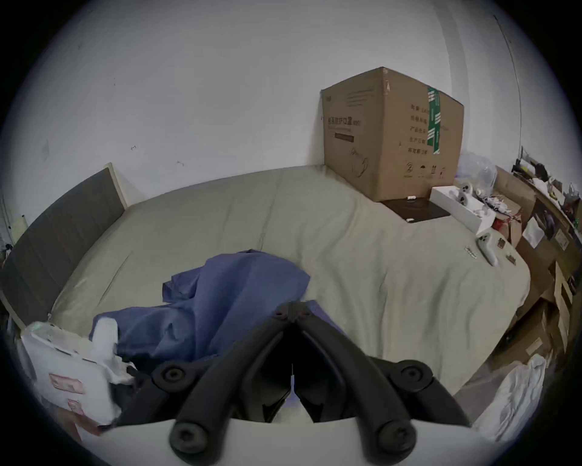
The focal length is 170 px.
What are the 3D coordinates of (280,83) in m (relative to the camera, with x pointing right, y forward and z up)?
(-0.059, 0.750, 0.865)

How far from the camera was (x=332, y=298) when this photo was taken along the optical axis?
0.292m

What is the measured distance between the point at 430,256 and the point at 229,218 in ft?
1.995

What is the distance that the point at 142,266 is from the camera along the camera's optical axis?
1.260 feet

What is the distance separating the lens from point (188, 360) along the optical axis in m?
0.178

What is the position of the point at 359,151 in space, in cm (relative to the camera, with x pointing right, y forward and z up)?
(28.5, 62.8, 34.0)

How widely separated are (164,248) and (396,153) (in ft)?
2.779

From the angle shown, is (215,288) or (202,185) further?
(202,185)

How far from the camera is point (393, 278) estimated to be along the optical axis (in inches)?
12.16

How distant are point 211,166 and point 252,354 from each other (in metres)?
1.123

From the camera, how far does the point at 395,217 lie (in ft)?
1.627

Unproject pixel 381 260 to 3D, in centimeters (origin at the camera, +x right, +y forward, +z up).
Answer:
(20.6, 35.5, -6.1)

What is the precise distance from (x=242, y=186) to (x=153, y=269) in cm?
57.4

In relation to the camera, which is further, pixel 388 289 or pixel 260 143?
pixel 260 143

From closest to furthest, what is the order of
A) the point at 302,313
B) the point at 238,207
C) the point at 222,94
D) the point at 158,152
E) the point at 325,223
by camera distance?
1. the point at 302,313
2. the point at 325,223
3. the point at 238,207
4. the point at 222,94
5. the point at 158,152

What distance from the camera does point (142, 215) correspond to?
2.289 feet

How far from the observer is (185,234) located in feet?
1.660

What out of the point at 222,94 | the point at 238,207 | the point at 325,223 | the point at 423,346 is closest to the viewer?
the point at 423,346

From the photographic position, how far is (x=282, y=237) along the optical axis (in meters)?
0.453

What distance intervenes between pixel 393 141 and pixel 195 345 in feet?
2.441

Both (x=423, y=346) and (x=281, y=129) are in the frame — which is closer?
(x=423, y=346)

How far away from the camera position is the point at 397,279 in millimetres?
305

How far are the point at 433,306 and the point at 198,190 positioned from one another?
43.10 inches
